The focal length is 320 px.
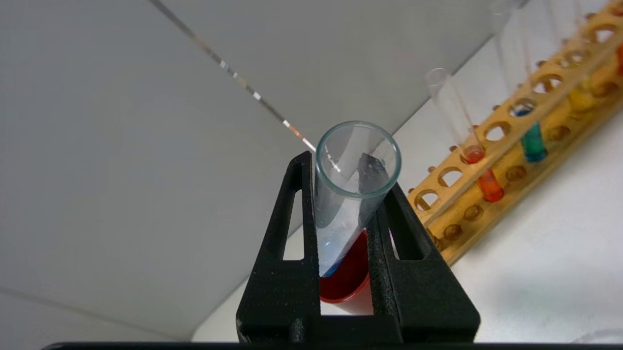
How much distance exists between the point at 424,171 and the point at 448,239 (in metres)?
0.115

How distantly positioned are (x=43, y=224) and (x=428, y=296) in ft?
1.599

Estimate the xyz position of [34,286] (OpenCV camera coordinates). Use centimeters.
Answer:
(-37.9, 15.3, 42.7)

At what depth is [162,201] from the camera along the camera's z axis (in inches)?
17.11

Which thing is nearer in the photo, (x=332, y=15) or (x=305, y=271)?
(x=305, y=271)

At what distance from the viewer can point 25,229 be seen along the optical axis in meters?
0.389

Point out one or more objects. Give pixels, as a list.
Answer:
- cup (351,283)
- tube (341,220)

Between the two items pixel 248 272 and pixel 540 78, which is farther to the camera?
pixel 248 272

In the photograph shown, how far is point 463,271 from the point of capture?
32.9 cm

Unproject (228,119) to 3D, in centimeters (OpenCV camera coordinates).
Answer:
(-10.8, -7.3, 41.2)

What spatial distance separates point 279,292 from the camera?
0.247ft

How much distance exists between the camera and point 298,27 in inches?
15.28

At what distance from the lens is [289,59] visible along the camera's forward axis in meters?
0.403

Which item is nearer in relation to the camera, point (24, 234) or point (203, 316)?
point (24, 234)

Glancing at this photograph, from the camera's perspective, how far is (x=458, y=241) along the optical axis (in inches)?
13.22

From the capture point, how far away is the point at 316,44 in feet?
1.330

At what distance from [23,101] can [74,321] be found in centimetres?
34.0

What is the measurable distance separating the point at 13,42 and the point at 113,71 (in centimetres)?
8.5
